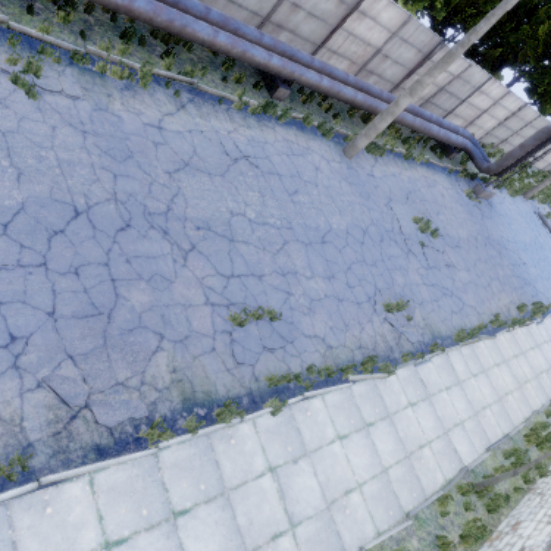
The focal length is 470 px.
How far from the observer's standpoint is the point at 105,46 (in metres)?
11.4

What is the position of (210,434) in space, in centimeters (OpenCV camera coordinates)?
(-108, 274, 828)

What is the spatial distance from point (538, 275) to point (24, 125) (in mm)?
24787

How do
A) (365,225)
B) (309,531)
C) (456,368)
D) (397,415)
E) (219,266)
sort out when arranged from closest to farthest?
(309,531) → (219,266) → (397,415) → (456,368) → (365,225)

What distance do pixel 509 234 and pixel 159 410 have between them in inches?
911

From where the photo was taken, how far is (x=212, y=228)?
10.9 metres

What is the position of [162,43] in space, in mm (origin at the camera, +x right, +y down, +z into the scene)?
(-3099, -6502, 13456)

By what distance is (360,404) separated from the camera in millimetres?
10916

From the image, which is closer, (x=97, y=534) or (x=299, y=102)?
(x=97, y=534)

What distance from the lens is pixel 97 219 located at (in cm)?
914

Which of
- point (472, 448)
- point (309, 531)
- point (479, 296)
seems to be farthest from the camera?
point (479, 296)

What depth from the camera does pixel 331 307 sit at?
39.6 feet

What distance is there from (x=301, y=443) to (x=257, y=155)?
807 centimetres

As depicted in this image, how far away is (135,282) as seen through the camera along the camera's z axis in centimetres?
894

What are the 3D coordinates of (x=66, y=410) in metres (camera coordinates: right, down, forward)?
(-2.99, 1.96, 7.13)

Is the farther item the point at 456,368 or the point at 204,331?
the point at 456,368

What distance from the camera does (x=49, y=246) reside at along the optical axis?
27.2 ft

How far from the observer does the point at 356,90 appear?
690 inches

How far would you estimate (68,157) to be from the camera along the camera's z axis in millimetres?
9459

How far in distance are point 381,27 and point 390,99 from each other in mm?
2810

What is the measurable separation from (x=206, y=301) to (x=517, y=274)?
18772mm

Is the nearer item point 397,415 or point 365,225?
point 397,415

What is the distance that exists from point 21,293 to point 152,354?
2222mm
